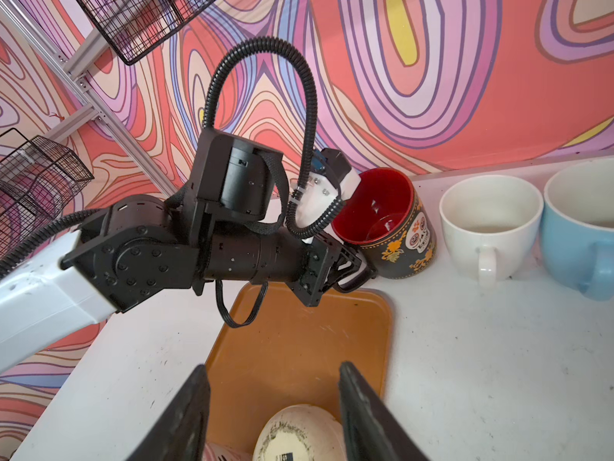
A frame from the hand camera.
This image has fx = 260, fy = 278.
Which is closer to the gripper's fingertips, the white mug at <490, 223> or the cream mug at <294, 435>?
The cream mug.

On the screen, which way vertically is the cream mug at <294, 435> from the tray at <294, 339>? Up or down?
Down.

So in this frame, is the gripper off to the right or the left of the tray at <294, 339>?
Left.

